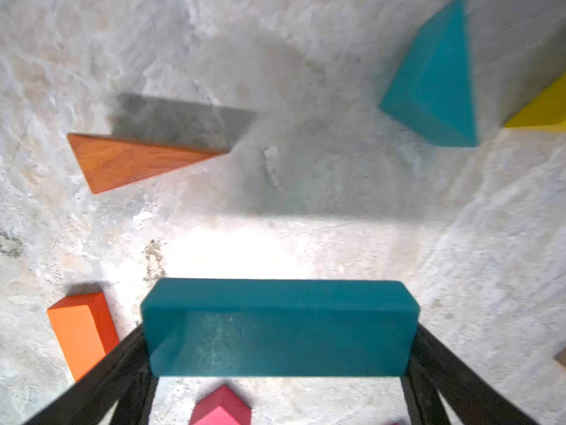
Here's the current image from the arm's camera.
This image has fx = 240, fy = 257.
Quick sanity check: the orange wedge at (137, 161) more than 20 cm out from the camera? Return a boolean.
False
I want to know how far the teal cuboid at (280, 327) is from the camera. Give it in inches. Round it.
3 in
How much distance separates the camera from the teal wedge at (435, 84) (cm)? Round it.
11 cm
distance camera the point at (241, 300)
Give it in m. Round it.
0.08 m
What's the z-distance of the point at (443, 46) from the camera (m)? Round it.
0.10 m
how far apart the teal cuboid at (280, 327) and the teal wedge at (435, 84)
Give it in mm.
115 mm
